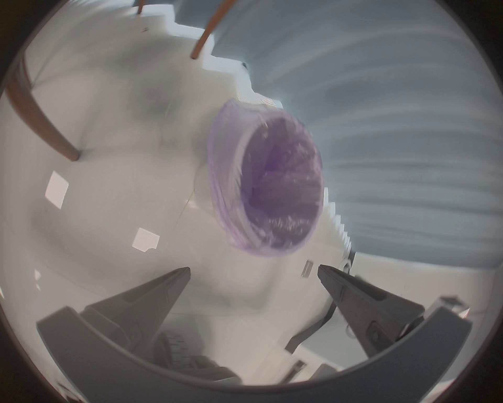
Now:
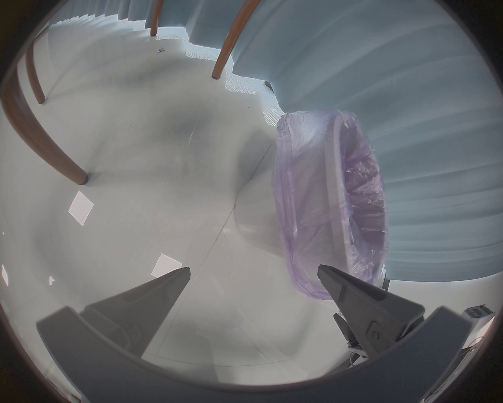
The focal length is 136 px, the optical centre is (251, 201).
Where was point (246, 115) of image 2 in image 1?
[219, 94]
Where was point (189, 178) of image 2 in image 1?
[165, 151]
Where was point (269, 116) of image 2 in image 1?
[241, 95]
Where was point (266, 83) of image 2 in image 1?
[242, 64]
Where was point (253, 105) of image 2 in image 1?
[227, 84]
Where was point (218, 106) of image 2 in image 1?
[194, 86]
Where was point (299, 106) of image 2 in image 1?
[269, 89]
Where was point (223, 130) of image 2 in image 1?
[196, 109]
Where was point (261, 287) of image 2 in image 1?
[226, 245]
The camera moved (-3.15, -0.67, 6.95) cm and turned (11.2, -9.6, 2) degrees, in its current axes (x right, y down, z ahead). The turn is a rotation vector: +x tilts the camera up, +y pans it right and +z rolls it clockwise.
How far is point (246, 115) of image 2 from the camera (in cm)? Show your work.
In image 1: (219, 94)
Lens distortion: too large to triangulate
Depth ≈ 35.6 cm
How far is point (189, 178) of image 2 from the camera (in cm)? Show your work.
In image 1: (165, 151)
Lens distortion: too large to triangulate
Depth ≈ 26.5 cm
